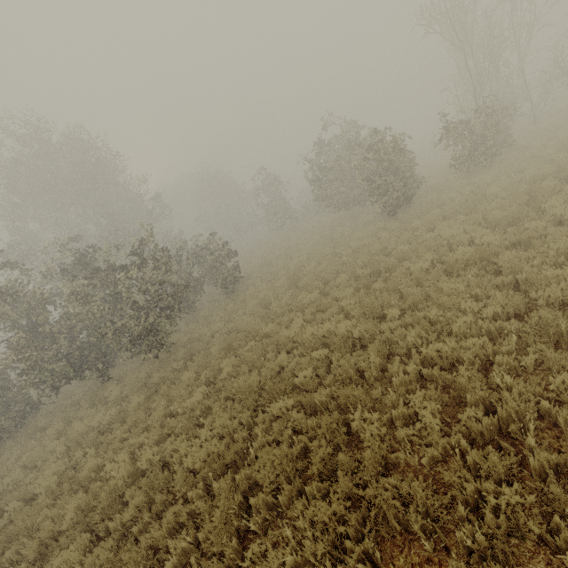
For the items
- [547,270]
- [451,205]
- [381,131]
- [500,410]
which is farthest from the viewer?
[381,131]

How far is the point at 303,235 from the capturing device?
82.7ft

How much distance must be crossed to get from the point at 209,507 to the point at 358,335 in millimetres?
4877

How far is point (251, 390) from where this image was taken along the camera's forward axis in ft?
24.2

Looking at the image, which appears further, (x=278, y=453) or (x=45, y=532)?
(x=45, y=532)

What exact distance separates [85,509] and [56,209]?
78.2 ft

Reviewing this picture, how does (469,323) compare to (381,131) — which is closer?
(469,323)

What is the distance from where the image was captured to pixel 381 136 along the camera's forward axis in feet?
48.9

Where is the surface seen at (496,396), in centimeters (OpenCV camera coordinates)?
(321, 169, 429)

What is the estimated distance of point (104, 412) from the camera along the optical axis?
10.3 metres

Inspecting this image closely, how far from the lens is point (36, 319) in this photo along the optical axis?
12.2m

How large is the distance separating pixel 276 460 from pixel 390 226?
12.3 m

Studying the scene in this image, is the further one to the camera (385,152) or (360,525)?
(385,152)

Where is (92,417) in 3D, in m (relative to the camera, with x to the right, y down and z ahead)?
(-7.19, 5.02, 10.68)

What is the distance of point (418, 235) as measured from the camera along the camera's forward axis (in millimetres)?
11992

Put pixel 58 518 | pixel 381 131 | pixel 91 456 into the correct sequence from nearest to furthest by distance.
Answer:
pixel 58 518, pixel 91 456, pixel 381 131

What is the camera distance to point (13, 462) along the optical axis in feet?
35.7

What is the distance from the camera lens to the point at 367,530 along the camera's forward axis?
3.49m

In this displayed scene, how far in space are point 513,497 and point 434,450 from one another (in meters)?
1.15

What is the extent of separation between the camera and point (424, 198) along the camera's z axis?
55.3 ft

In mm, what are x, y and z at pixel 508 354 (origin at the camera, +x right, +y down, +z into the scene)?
(4099, 1291, 5195)

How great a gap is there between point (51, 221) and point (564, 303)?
3298 cm

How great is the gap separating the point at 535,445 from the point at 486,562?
1.50 meters
